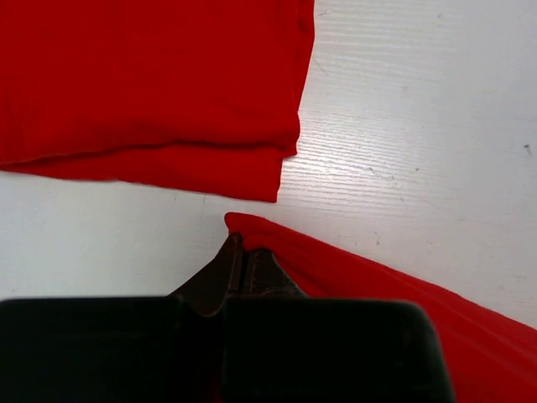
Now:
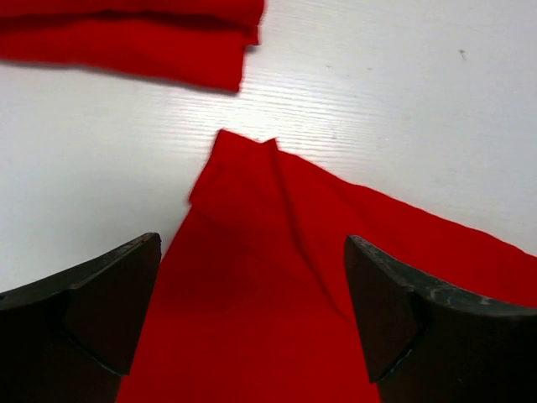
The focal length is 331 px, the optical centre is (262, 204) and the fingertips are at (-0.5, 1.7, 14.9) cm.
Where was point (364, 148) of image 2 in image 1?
[412, 253]
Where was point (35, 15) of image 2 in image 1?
[85, 149]
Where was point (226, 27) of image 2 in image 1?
[260, 145]
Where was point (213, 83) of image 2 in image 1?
[249, 194]
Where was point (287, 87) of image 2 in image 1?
[326, 192]
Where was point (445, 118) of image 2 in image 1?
[508, 219]
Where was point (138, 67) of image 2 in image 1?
[175, 182]
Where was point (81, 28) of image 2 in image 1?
[124, 156]
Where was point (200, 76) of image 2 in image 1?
[236, 188]
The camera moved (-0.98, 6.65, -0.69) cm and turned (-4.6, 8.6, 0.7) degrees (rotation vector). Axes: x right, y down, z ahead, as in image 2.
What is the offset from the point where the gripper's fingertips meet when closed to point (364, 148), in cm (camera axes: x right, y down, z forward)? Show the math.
Match in image 1: (412, 253)
Lens distortion: small
With the camera's turn undone = (412, 253) rotated by (4.6, -8.6, -0.7) degrees = (355, 223)
Disparity in y = 223 - 148 = 75 px
Pixels from centre = 223 - 204 = 19 px
Depth = (focal length * move down - pixels from centre * move ahead) / disparity = (331 * 6.65 - 19 * (-0.69)) / 75 = (2201.15 - (-13.11)) / 75 = 2214.26 / 75 = 29.5 cm
Right of the camera: about 9.2 cm
Down from the camera: about -5.1 cm
Offset = (right, down, depth) - fingertips = (9.2, -5.1, 29.5) - (-0.5, 1.7, 14.9) = (9.7, -6.8, 14.6) cm
Between the fingers? no
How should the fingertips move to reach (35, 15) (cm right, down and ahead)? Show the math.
Match in image 1: (85, 149)
Lens distortion: small
With the camera's turn undone = (85, 149) rotated by (4.6, -8.6, -0.7) degrees = (10, 117)
Disparity in y = 117 - 15 = 102 px
Pixels from centre = 117 - 204 = -87 px
Depth = (focal length * move down - pixels from centre * move ahead) / disparity = (331 * 6.65 - (-87) * (-0.69)) / 102 = (2201.15 - 60.03) / 102 = 2141.12 / 102 = 21.0 cm
Right of the camera: about -14.6 cm
Down from the camera: about -12.2 cm
Offset = (right, down, depth) - fingertips = (-14.6, -12.2, 21.0) - (-0.5, 1.7, 14.9) = (-14.1, -13.9, 6.1) cm
Between the fingers? no
